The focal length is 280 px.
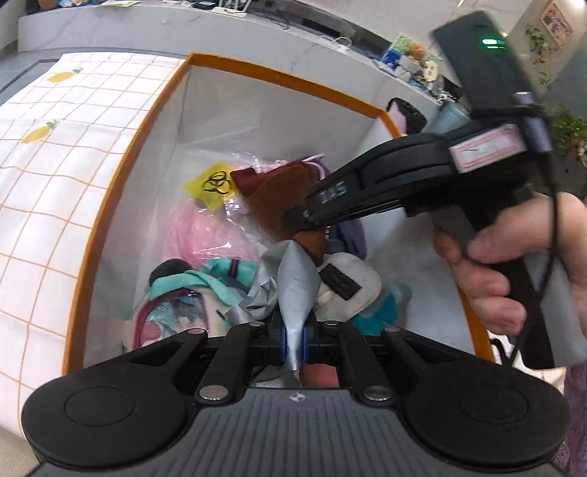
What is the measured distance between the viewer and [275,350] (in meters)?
0.092

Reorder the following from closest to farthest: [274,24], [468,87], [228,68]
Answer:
[468,87] → [228,68] → [274,24]

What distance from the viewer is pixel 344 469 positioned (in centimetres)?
3.6

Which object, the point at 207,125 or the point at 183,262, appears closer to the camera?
the point at 183,262

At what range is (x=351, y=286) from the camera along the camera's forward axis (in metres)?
0.187

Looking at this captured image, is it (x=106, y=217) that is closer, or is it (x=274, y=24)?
(x=106, y=217)

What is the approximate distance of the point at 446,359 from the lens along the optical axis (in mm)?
72

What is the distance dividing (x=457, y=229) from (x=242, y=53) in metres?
1.625

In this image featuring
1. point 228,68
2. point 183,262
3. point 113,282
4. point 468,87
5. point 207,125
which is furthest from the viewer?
point 207,125

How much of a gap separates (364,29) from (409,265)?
6.030 feet

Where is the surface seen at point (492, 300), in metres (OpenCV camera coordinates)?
(0.102, 0.031, 0.114)

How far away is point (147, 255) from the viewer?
0.201m

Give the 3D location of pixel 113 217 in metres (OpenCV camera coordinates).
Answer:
(-0.085, -0.010, 0.112)

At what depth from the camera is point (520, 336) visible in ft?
0.324

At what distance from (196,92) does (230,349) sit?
0.815 ft

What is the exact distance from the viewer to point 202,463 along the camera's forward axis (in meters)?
0.036

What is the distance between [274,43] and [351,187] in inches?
62.13

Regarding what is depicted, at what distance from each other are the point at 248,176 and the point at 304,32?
63.96 inches

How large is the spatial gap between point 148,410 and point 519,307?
152 millimetres

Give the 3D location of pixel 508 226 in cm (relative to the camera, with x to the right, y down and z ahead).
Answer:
(9.6, -0.6, 9.8)

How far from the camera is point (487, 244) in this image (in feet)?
0.357

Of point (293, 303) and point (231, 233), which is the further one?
point (231, 233)

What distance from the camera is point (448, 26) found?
0.267ft
